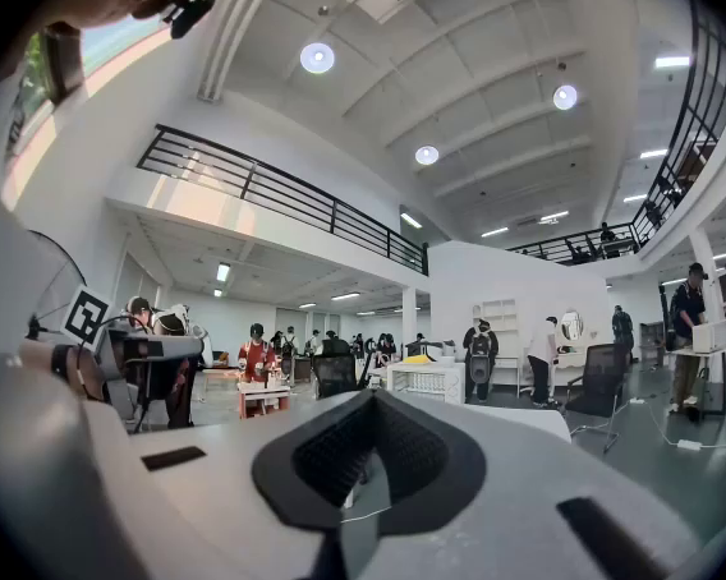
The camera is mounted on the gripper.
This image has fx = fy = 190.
In this photo, of the oven at (430, 382) and the surface at (533, 309), the one closer to the camera is the oven at (430, 382).
From the lens, the surface at (350, 290) is about 5.63 m away.
The distance from the camera to the surface at (265, 171) is 2.66 m.
Measured from the camera, the farther of the surface at (246, 233) and the surface at (276, 203) is the surface at (276, 203).
In this image, the depth of the surface at (481, 194) is roughly 5.55 m.
The depth of the surface at (229, 179) is 2.29 m.
